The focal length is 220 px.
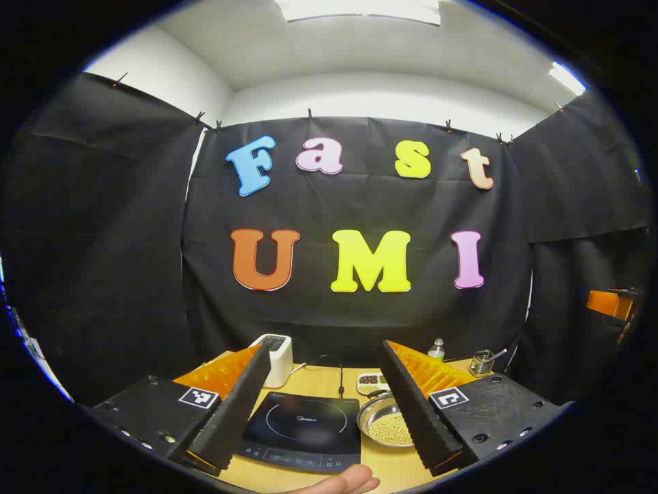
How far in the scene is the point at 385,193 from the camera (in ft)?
3.041

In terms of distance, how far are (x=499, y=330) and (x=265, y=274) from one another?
1.126m

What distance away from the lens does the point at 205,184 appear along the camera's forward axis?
37.19 inches

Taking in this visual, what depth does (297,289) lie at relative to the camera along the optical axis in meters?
0.888

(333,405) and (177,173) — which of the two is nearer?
(333,405)

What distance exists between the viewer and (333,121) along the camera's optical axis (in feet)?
3.209

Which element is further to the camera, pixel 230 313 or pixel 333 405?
pixel 230 313

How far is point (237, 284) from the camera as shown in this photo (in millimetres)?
888

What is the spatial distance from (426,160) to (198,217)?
1.160m

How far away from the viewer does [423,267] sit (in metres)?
0.859

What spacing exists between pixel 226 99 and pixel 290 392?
2.134 metres

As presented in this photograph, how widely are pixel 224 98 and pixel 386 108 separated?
4.181 feet

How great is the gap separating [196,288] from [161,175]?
2.093ft

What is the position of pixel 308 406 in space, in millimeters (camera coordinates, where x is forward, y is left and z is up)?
(444, 58, -492)

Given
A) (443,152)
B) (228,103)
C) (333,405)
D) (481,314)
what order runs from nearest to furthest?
(333,405), (481,314), (443,152), (228,103)

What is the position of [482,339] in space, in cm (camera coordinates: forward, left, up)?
(74.0, -71.1, -48.0)

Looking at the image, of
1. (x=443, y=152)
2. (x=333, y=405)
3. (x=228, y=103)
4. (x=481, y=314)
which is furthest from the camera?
(x=228, y=103)

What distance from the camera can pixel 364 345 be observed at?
2.725ft

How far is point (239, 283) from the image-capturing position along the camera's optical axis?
890mm

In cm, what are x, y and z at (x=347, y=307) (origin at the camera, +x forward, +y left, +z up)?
(86.9, -7.8, -28.0)

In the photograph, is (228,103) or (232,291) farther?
(228,103)

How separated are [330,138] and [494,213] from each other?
90.2 centimetres

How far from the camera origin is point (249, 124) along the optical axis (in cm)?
98.7
